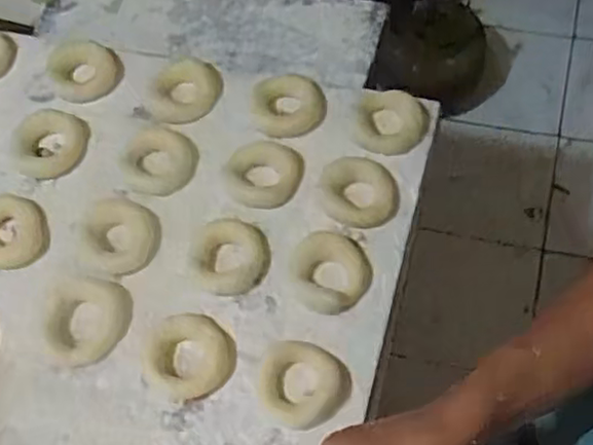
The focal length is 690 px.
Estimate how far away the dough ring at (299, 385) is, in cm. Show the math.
Edges: (259, 385), (351, 385)
True span ≈ 7.9 cm
Span in the image = 351 - 259 = 92 px
Distance = focal length · true span / span in the image = 690 · 7.9 / 92 = 59.2 cm
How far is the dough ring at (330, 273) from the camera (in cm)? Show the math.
Edges: (289, 272), (372, 272)
True span ≈ 7.5 cm
Span in the image = 372 - 289 = 83 px
Distance = focal length · true span / span in the image = 690 · 7.5 / 83 = 62.3 cm
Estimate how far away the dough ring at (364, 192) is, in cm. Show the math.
Edges: (319, 191), (399, 191)
True span ≈ 7.5 cm
Span in the image = 399 - 319 = 80 px
Distance = focal length · true span / span in the image = 690 · 7.5 / 80 = 64.7 cm
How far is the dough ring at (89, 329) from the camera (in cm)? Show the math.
Edges: (43, 321), (130, 321)
True span ≈ 7.9 cm
Span in the image = 130 - 43 = 87 px
Distance = focal length · true span / span in the image = 690 · 7.9 / 87 = 62.7 cm
